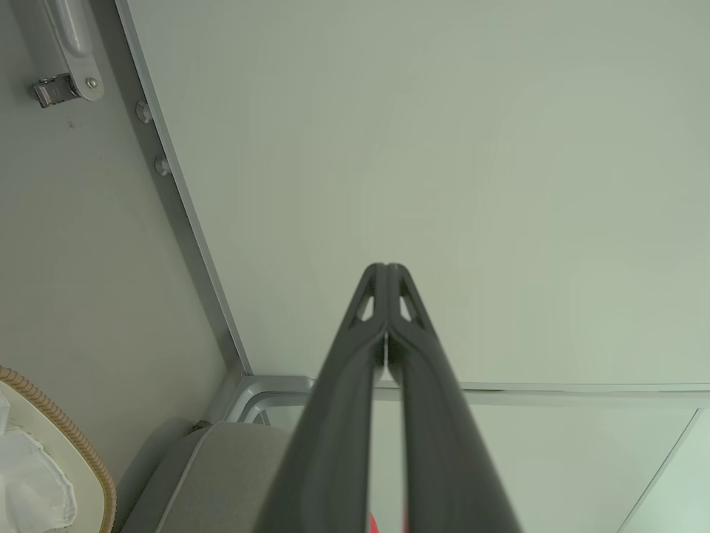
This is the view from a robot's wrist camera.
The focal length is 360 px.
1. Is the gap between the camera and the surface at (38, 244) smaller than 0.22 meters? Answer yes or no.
No.
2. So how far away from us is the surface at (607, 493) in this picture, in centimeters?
~97.2 centimeters.
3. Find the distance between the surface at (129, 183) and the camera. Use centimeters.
~60.5 centimeters.
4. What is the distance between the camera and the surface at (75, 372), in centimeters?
~50.8 centimeters.
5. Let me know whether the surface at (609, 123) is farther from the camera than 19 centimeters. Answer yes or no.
Yes.
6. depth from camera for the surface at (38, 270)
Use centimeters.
~45.7 centimeters.
